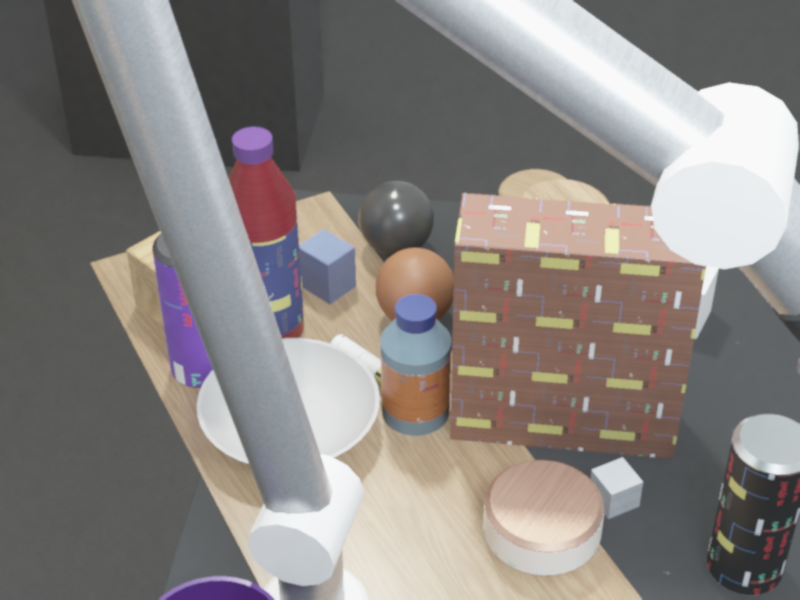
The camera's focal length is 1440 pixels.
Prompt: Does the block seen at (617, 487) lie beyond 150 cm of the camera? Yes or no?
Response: no

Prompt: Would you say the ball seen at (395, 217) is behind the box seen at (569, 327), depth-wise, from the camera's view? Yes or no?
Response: yes

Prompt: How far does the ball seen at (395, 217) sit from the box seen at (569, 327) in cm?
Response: about 26.3 cm

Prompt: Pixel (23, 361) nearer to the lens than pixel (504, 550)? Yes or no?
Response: no

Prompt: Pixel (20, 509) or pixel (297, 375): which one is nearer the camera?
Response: pixel (297, 375)

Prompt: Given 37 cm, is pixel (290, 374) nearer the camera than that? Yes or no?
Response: no

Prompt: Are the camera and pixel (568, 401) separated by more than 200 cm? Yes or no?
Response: no

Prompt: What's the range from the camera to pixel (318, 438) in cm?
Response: about 111.2 cm

